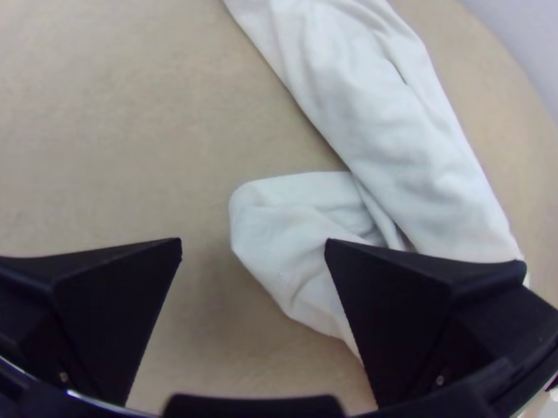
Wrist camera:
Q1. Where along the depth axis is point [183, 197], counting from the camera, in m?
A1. 0.137 m.

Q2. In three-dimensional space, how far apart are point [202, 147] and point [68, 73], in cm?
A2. 13.2 cm.

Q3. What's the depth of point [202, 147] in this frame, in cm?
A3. 14.3 cm.

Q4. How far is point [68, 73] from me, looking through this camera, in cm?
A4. 13.3 cm.

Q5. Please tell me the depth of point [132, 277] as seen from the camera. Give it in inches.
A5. 2.7 in.

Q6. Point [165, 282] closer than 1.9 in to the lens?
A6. No.

